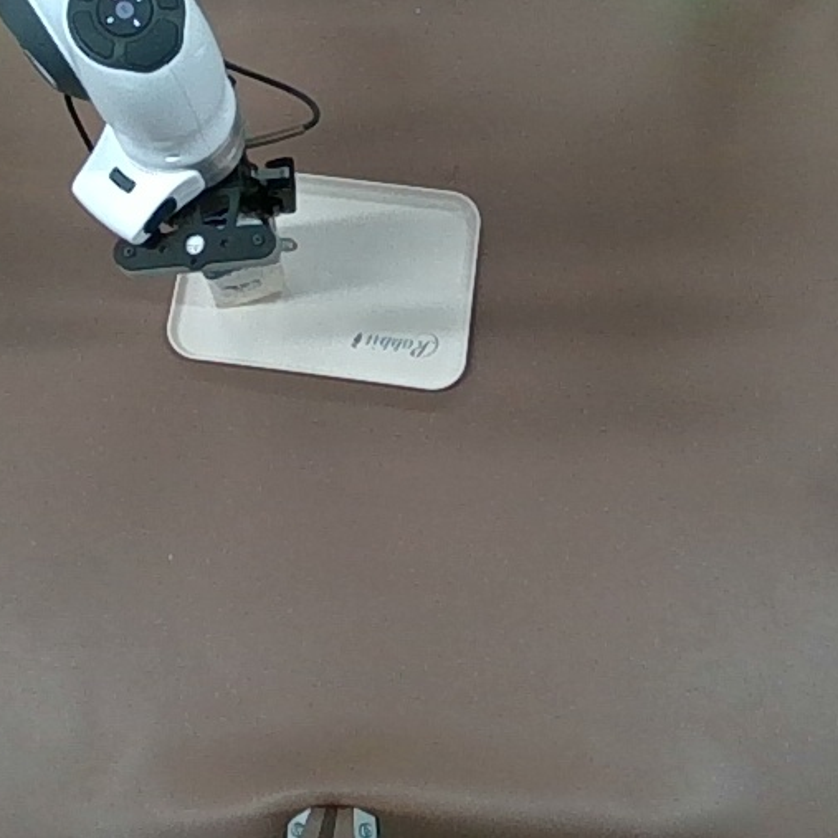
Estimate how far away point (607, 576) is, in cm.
102.8
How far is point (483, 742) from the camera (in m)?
0.978
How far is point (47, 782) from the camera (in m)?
0.973
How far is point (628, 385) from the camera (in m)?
1.090
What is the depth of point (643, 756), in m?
0.971
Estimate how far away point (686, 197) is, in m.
1.162
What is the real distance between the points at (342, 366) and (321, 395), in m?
0.037
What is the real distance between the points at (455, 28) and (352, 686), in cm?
71.7
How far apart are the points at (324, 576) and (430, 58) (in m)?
0.583
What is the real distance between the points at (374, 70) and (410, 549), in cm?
53.2
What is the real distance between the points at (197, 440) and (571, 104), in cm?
55.0
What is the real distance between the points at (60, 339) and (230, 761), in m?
0.443
